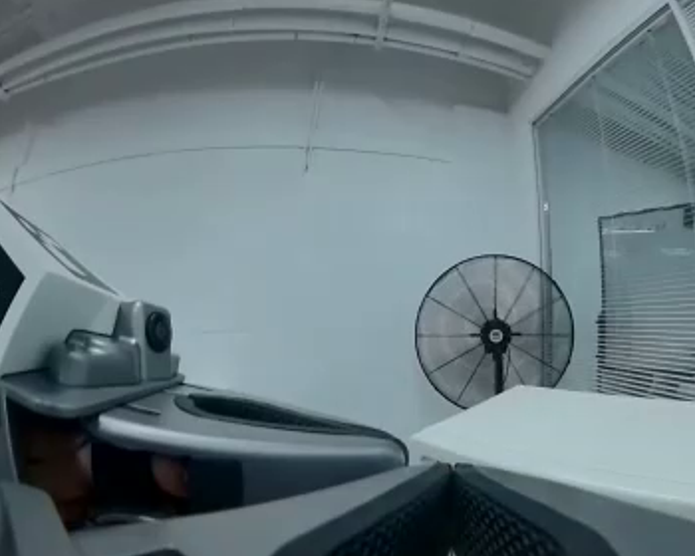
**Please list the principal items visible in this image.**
Fan, white surface, grey gripper parts, window with blinds, wall.

**Can you tell how far point (414, 372) is from the camera (m)? A rough figure will do. Number only.**
1.7

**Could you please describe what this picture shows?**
The picture shows a wide-angle indoor view of a pale-walled room, with grey mechanical equipment in the foreground, a white surface and a fan to the right, and a window with blinds at the far right.

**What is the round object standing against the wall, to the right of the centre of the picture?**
It is a fan with a black circular wire guard.

